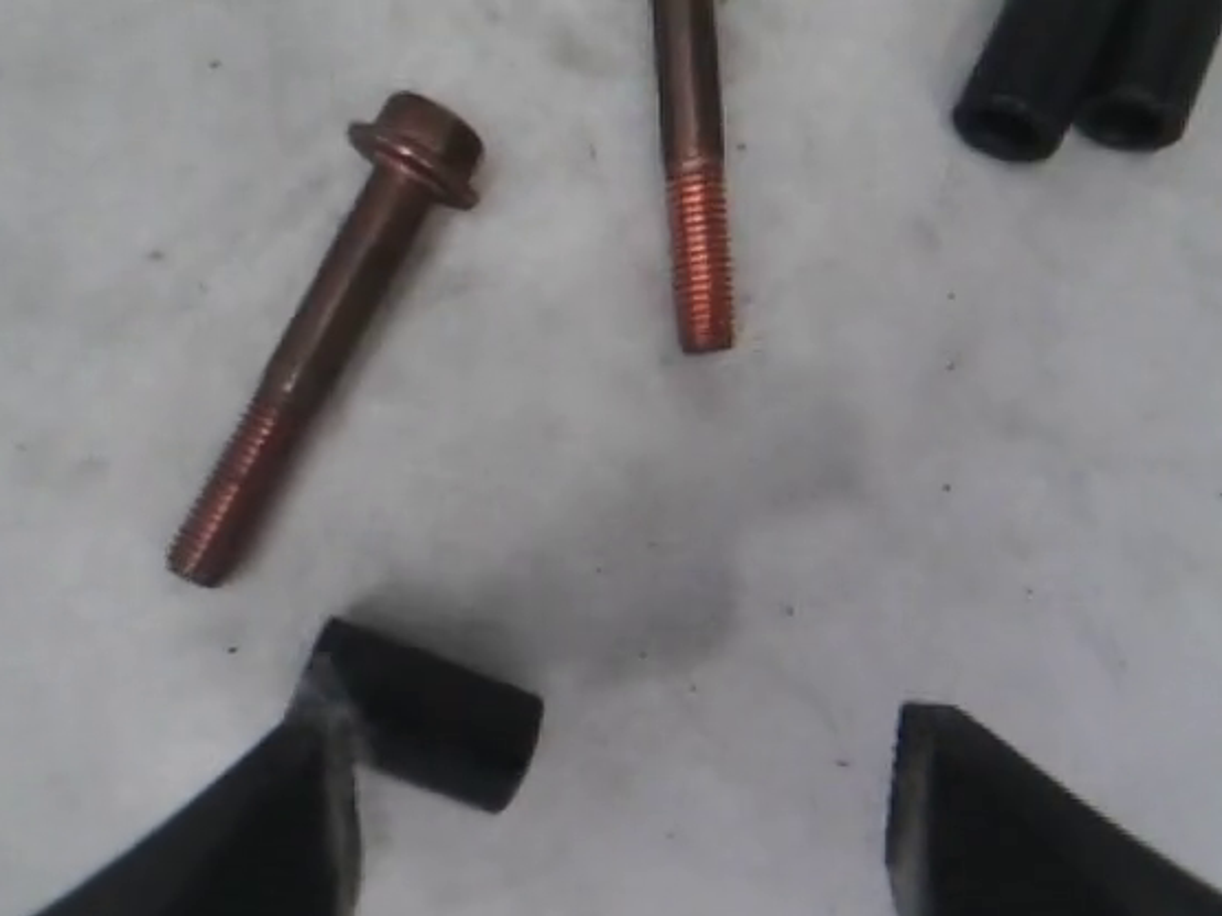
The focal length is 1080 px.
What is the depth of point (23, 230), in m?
0.149
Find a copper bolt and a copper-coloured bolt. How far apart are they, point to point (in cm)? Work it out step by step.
Copper bolt: pixel (423, 153), depth: about 14.7 cm
Copper-coloured bolt: pixel (688, 49), depth: about 16.0 cm
Offset across the image: about 4.1 cm
Depth offset = 16.0 - 14.7 = 1.3 cm
Straight-line distance = sqrt(offset across the image^2 + depth offset^2) = sqrt(4.1^2 + 1.3^2) = 4.3 cm
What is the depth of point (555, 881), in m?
0.167
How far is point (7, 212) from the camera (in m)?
0.149
